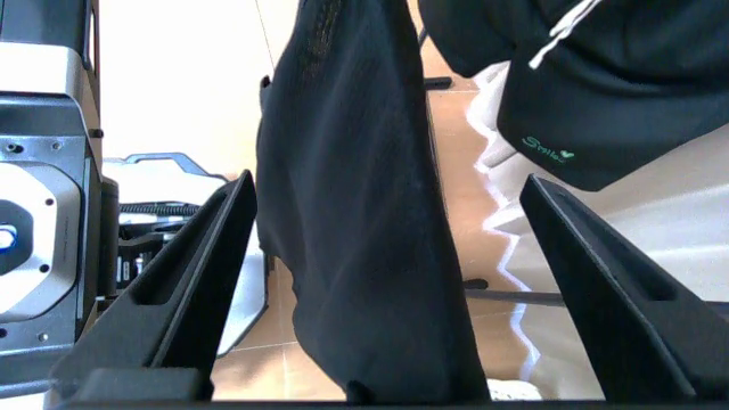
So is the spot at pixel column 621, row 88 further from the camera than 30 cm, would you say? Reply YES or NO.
YES

